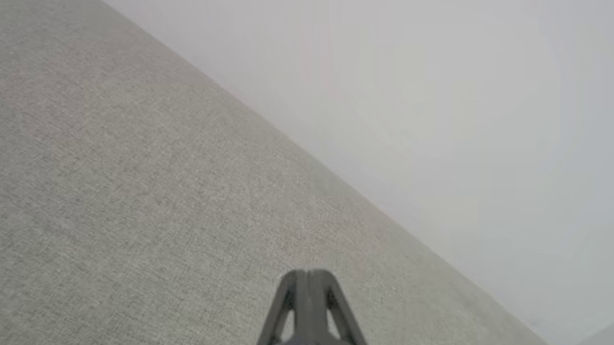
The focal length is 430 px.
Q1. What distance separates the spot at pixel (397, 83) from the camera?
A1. Estimated at 62 cm.

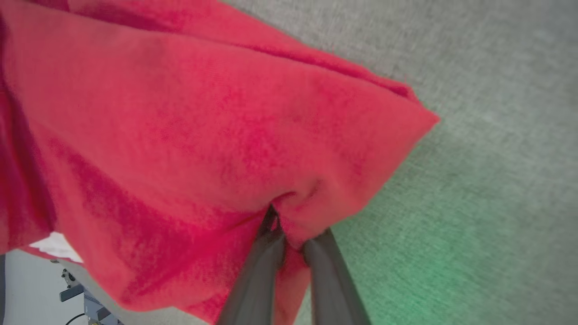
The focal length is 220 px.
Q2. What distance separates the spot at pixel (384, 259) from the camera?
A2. Estimated at 10 cm.

